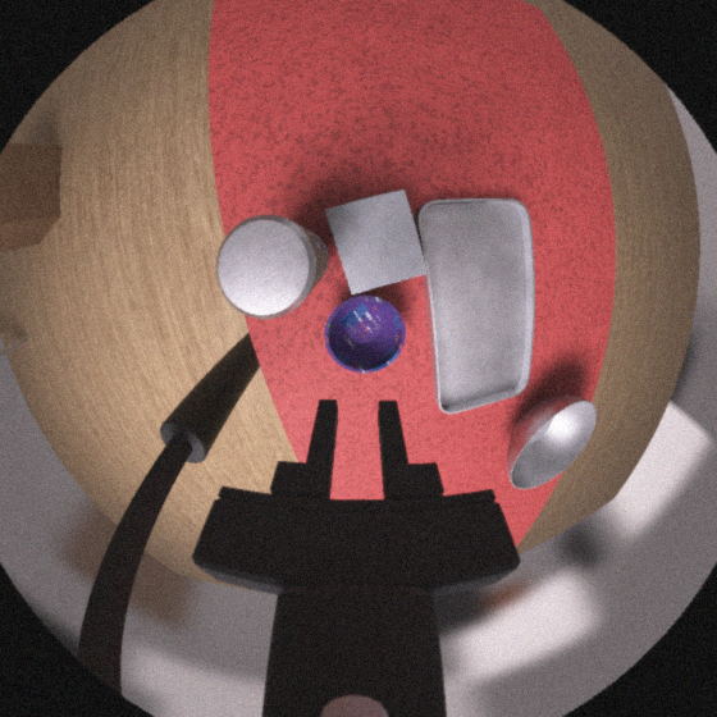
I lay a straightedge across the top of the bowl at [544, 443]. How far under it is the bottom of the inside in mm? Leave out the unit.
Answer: 69
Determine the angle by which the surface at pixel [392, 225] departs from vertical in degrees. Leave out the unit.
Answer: 90
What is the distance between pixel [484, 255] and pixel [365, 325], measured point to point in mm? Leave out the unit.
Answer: 160
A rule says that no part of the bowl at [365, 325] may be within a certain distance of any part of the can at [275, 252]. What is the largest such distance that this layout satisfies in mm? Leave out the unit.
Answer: 28
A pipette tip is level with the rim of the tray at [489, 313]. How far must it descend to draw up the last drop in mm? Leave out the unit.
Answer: 15
